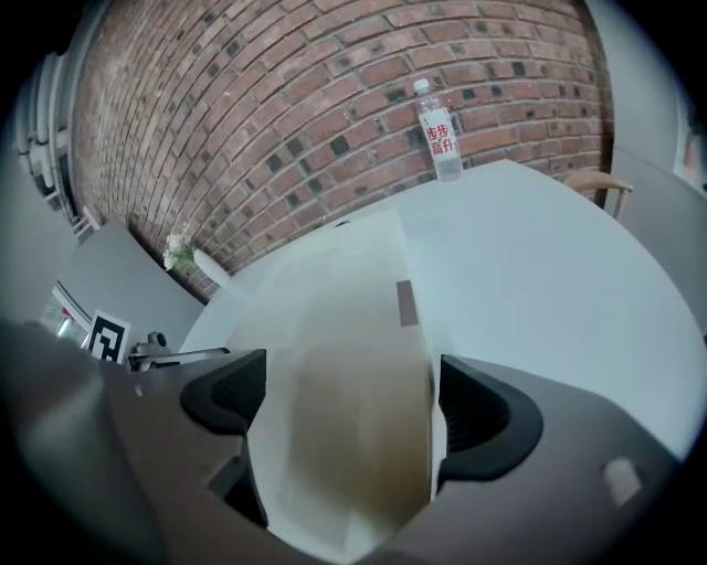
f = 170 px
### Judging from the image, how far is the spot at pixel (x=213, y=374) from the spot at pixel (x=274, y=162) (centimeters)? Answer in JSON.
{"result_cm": 51.6}

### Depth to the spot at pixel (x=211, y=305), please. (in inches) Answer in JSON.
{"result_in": 24.1}

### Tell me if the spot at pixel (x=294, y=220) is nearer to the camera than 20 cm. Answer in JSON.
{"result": false}

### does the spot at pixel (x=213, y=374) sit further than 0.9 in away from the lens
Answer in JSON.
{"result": true}

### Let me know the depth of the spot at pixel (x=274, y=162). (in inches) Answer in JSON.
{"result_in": 15.1}

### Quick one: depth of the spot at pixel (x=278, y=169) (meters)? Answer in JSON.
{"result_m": 0.396}

